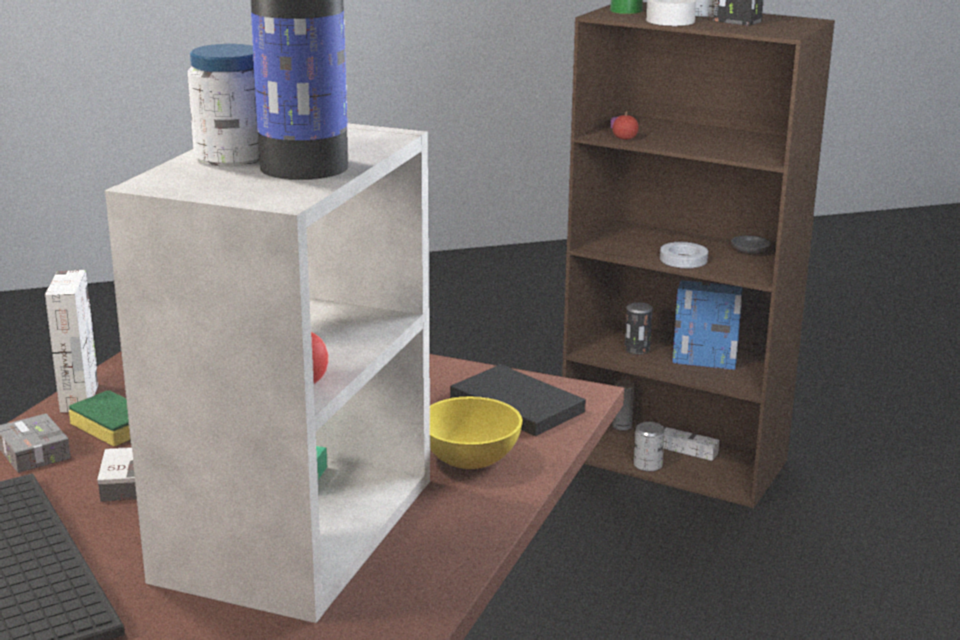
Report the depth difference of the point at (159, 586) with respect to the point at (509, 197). -11.9 feet
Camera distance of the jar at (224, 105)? 4.3 feet
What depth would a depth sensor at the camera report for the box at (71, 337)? 5.8 feet
